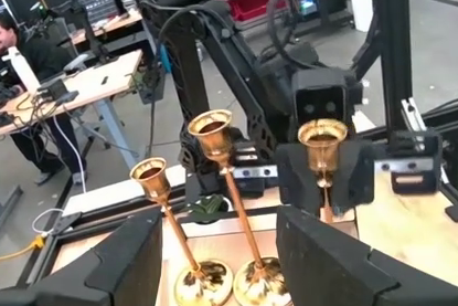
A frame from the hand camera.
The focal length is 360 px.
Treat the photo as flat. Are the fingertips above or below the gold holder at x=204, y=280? above
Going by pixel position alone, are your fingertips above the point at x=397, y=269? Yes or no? yes
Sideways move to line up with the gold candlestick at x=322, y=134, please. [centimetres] 8.5 centimetres right
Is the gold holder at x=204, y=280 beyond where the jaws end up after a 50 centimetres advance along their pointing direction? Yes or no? no
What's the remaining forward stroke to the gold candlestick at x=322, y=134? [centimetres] about 15.1 centimetres
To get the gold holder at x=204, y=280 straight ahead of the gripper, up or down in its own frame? down
